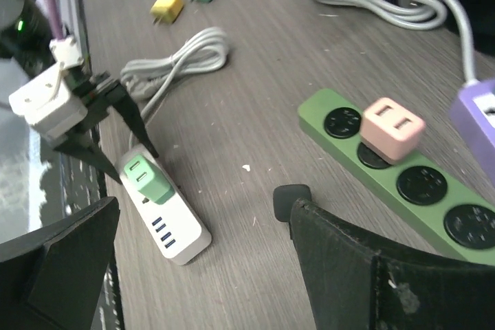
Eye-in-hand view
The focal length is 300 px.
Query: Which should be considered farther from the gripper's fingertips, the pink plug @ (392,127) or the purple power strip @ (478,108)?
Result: The purple power strip
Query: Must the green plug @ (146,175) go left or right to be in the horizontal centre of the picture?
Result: Right
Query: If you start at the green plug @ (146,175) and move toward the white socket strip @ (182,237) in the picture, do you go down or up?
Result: Down
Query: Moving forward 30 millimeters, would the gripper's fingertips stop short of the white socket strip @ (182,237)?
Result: Yep
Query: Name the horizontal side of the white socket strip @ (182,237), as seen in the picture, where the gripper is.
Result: Right
